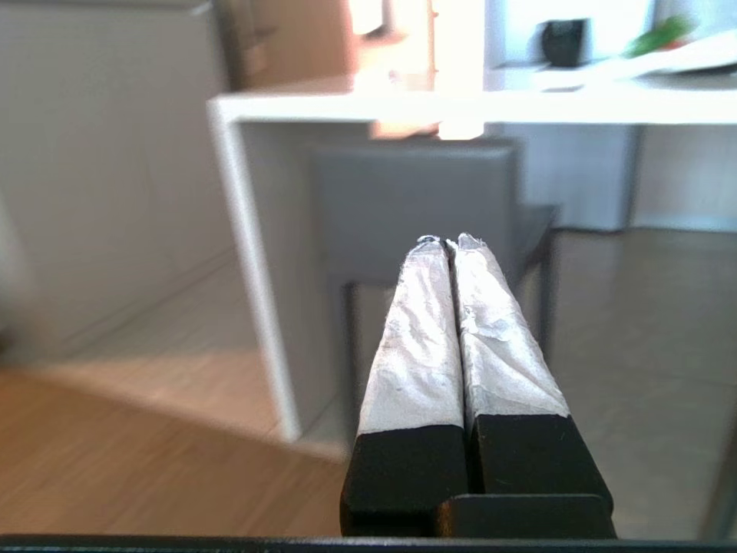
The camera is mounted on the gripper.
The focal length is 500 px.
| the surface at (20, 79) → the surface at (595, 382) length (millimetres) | 2029 |
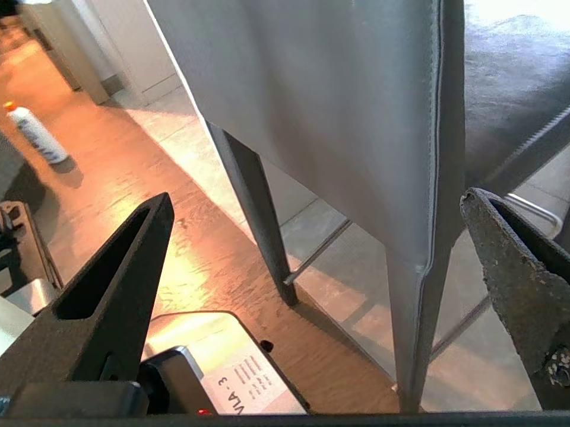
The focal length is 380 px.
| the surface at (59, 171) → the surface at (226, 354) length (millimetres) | 1280 |
